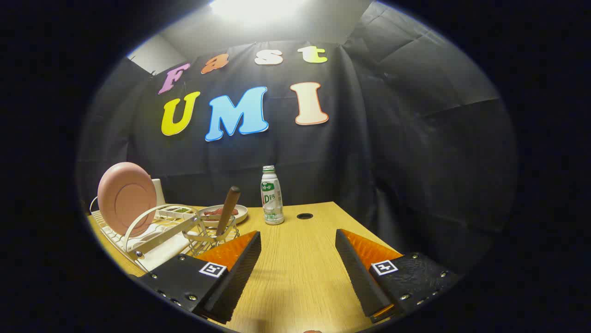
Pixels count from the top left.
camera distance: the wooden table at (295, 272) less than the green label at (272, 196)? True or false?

true

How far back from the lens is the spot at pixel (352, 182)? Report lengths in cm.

approximately 68.3 cm

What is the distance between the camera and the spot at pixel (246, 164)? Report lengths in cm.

approximately 66.4 cm

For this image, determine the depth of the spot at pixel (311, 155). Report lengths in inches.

approximately 26.7 in

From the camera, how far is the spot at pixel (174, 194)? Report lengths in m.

approximately 0.626 m

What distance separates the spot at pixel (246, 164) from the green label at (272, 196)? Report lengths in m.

approximately 0.324 m

